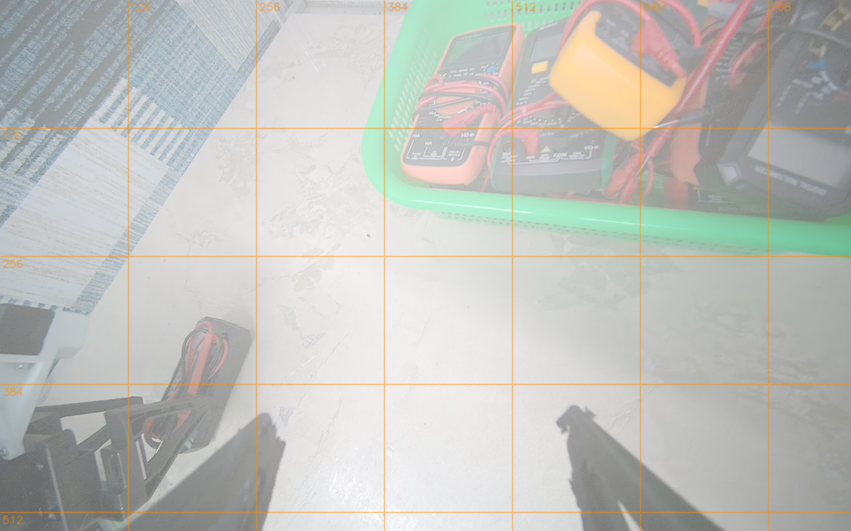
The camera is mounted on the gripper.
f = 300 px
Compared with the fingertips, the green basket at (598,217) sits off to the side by one hundred eleven millimetres to the right.
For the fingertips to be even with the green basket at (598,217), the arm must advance one hundred nineteen millimetres.
